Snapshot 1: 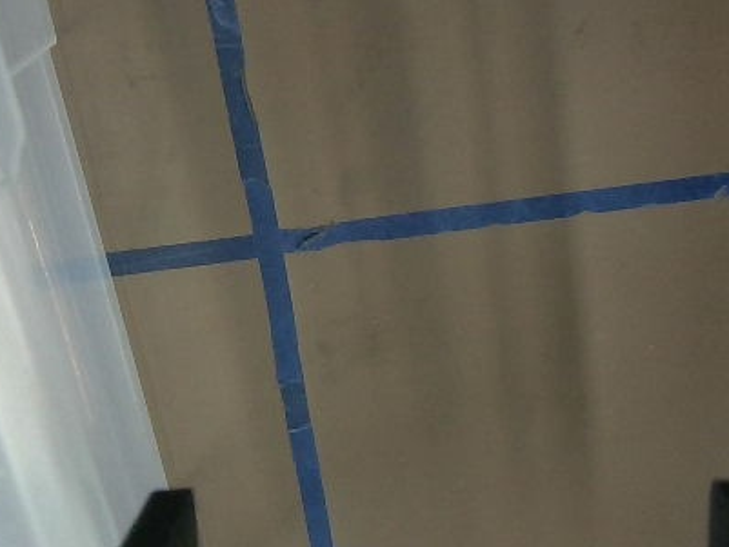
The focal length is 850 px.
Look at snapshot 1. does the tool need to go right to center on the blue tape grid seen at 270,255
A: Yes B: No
B

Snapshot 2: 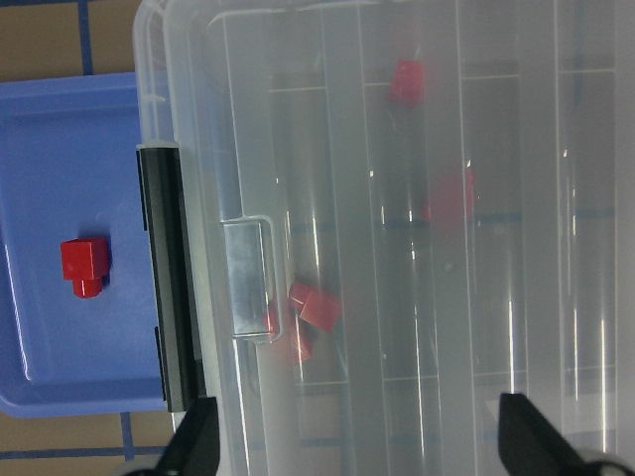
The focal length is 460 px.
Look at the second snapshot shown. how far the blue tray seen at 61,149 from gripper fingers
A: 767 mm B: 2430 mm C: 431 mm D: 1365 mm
C

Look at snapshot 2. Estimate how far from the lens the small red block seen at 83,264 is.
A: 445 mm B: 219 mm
A

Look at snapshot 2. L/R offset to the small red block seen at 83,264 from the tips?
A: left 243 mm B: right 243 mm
A

